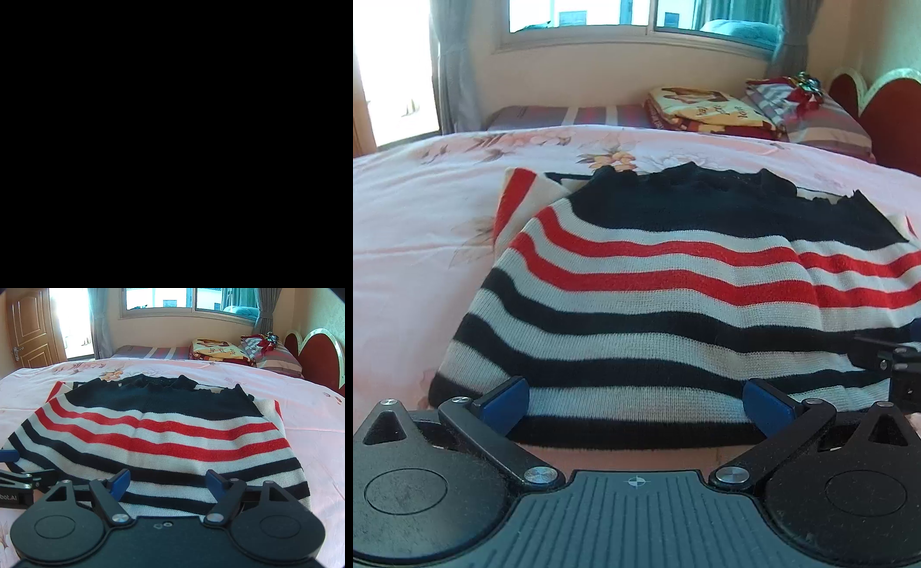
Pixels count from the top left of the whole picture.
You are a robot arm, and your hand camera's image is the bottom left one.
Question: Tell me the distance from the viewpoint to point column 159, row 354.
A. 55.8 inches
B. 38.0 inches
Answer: A

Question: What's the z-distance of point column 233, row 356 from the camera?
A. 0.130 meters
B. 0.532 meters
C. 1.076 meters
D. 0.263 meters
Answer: C

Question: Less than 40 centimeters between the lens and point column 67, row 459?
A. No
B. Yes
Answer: B

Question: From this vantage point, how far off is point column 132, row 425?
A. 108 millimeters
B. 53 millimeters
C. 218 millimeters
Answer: C

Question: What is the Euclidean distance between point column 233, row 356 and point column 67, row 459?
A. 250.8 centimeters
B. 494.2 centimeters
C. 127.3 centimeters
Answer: C

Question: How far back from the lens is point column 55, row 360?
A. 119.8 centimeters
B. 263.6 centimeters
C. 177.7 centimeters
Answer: C

